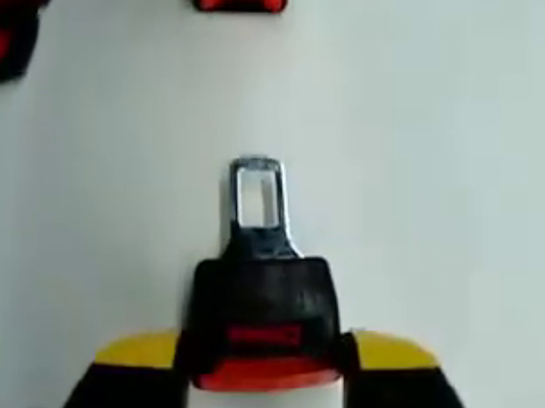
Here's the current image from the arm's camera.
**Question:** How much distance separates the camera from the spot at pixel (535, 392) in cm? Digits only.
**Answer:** 14.6

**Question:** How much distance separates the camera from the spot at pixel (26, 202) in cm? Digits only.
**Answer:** 14.1

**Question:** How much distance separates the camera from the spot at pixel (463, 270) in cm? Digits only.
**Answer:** 16.1

